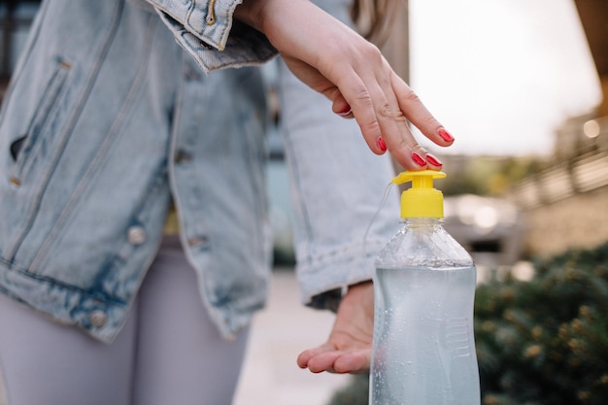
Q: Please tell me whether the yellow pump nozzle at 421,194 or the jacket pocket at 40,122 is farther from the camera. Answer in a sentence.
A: Depth comparison of the yellow pump nozzle at 421,194 and the jacket pocket at 40,122: the farther is the jacket pocket.
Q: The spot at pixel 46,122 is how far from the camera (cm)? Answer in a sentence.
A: Looking through the camera, the spot at pixel 46,122 is about 88.5 centimeters away.
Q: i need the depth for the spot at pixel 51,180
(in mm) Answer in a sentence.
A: The camera is separated from the spot at pixel 51,180 by 884 millimeters.
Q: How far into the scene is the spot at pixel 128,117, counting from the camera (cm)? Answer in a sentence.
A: The range from the camera to the spot at pixel 128,117 is 92.4 centimeters.
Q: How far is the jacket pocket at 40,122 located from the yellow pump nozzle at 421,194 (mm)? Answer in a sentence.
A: Measured in 3D, the distance from the jacket pocket at 40,122 to the yellow pump nozzle at 421,194 is 379 millimeters.
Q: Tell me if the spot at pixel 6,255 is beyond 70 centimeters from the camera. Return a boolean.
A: True
